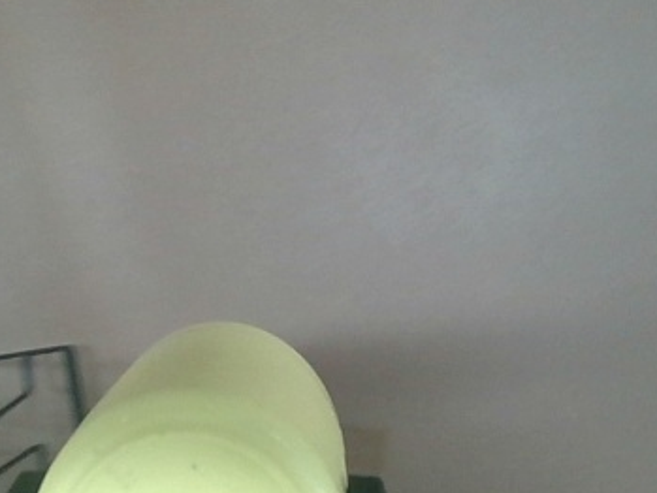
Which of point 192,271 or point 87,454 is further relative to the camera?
point 192,271

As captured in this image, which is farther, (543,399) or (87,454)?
(543,399)

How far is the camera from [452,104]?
1.281 ft

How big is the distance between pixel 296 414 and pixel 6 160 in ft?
1.10

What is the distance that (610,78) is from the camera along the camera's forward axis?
385 mm

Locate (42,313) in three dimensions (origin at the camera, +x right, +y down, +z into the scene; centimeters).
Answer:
(-16.4, 3.8, 40.5)

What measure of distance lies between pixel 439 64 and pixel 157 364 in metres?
0.28

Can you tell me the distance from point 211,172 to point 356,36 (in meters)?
0.11

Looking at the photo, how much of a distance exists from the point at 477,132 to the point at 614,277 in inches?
3.98

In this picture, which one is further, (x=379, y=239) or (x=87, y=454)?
(x=379, y=239)

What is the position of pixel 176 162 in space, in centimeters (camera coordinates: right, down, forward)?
(-8.5, -4.7, 40.0)

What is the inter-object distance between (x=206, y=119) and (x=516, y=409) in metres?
0.23

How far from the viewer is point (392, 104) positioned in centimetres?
39.3

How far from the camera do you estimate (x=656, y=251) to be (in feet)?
1.26

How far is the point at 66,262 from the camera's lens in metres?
0.40

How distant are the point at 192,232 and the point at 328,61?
0.12 m

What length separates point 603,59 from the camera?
0.39 m

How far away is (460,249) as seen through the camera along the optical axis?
390mm

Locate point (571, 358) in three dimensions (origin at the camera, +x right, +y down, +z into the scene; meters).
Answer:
(0.123, 0.057, 0.386)

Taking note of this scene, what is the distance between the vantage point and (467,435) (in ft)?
1.28

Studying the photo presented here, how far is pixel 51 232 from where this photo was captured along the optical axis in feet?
1.33
